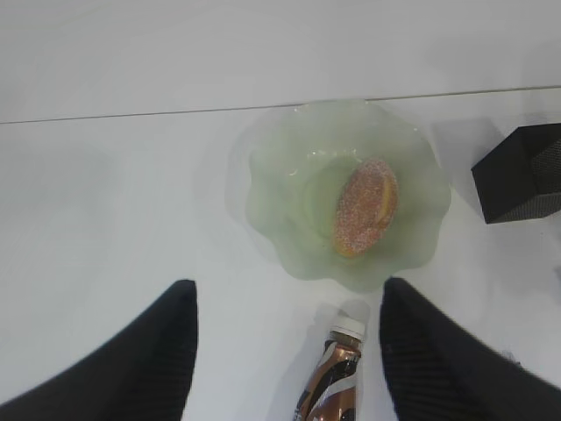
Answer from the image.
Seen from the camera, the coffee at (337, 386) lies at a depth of 40.6 cm.
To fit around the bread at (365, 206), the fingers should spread 5.9 cm.
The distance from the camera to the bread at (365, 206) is 44.7 cm.
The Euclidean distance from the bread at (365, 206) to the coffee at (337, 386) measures 17.5 cm.
